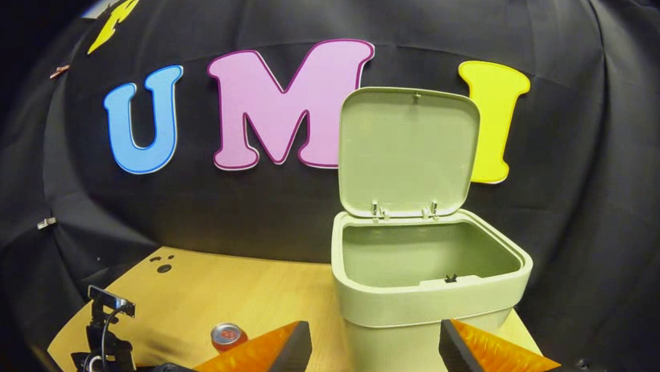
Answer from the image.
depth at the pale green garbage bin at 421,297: 17.5 cm
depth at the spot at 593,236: 37.8 cm
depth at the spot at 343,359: 36.1 cm
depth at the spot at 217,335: 30.1 cm
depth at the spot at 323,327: 45.4 cm
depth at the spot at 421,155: 32.3 cm
